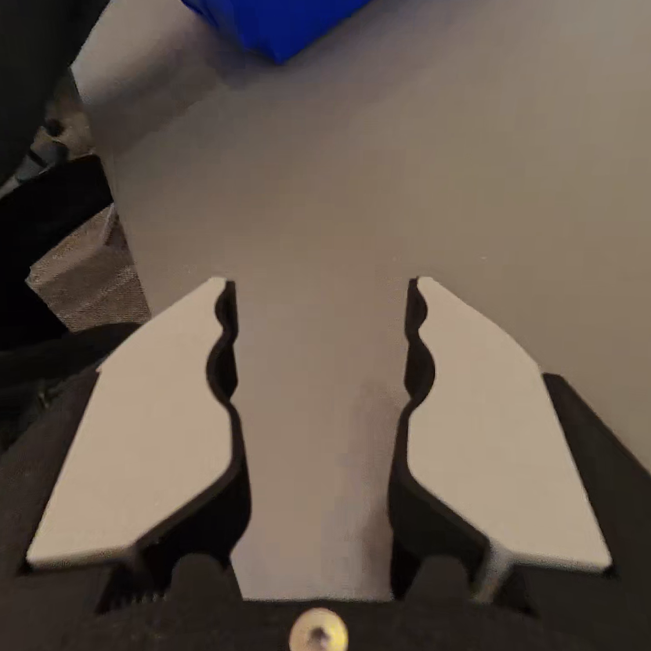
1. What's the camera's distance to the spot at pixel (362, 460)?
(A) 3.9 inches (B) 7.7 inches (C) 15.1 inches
(B) 7.7 inches
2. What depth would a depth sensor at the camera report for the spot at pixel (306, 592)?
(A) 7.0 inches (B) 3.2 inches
(A) 7.0 inches
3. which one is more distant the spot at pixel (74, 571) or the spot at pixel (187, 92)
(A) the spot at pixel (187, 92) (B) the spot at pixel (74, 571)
(A) the spot at pixel (187, 92)
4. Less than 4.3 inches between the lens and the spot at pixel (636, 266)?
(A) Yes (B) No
(B) No
